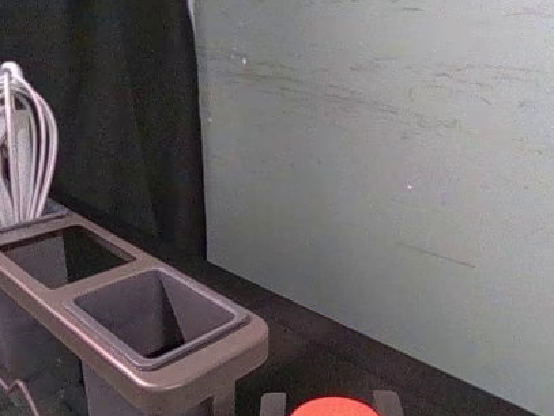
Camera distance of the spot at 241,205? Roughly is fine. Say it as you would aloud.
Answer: thirty-nine inches
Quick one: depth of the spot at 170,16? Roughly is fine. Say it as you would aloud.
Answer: thirty-six inches
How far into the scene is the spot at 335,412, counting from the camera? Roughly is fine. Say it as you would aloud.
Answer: six inches
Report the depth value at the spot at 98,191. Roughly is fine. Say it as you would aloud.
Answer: thirty-nine inches
